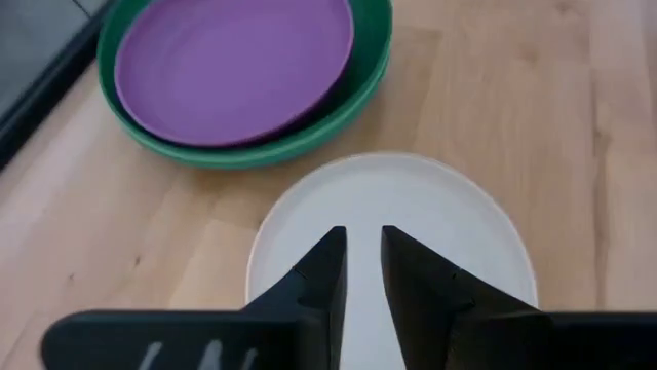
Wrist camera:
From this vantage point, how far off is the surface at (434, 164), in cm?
It's roughly 26.0 cm from the lens.
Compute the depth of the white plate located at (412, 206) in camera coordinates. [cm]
Close to 25.9 cm.
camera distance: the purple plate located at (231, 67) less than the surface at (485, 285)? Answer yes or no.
no
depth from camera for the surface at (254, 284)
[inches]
Close to 9.5 in.
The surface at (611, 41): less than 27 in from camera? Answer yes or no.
yes
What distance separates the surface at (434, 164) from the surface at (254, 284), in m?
Estimated: 0.164 m.
